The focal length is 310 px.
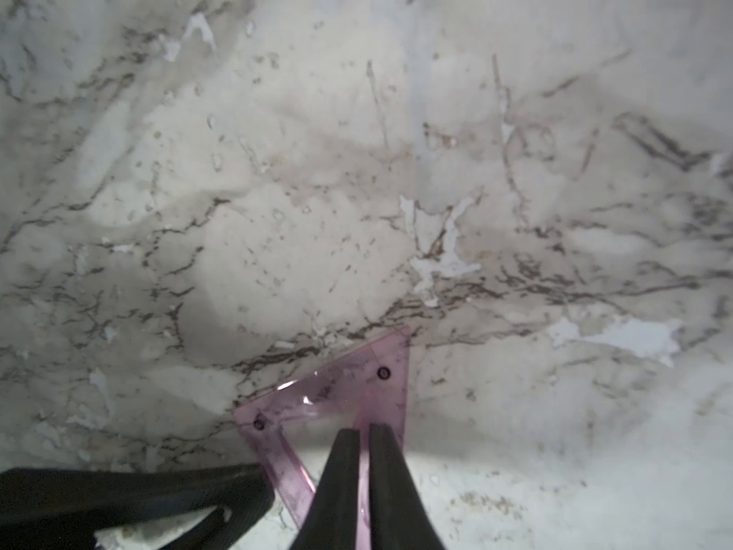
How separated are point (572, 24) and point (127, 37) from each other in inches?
4.57

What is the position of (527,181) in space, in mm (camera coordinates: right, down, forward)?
(41, -22, 80)

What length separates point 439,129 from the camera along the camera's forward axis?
80 mm

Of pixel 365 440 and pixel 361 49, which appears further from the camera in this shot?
pixel 365 440

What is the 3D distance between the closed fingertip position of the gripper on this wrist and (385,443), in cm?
1.6

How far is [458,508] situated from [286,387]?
6.8 cm

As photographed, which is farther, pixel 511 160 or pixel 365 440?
pixel 365 440

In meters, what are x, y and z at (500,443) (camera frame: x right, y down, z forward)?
(0.041, 0.048, 0.096)

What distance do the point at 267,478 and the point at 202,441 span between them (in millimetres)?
27

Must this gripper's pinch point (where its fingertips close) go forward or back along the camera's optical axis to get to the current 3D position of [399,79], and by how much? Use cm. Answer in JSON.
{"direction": "back", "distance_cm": 1.7}

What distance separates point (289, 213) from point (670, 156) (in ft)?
0.315

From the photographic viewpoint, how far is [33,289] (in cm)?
10.5

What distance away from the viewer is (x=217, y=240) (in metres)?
0.093

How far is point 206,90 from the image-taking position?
0.084 meters

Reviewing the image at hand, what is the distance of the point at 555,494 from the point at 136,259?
14.9 centimetres

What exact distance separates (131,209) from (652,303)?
0.497 feet

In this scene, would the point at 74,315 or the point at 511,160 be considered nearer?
the point at 511,160

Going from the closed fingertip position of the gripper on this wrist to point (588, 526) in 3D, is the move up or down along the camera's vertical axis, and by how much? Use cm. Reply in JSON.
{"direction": "down", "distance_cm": 2.3}

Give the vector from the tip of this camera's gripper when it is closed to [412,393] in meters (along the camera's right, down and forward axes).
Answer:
(0.017, -0.016, 0.000)

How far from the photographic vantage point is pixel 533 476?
0.318 ft

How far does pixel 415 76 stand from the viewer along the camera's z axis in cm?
7.8

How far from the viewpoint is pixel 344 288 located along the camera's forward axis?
0.300ft

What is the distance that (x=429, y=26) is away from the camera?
7.5cm

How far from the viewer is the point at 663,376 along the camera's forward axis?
86 millimetres

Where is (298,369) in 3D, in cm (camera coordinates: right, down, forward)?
(-2.2, 2.8, 9.9)
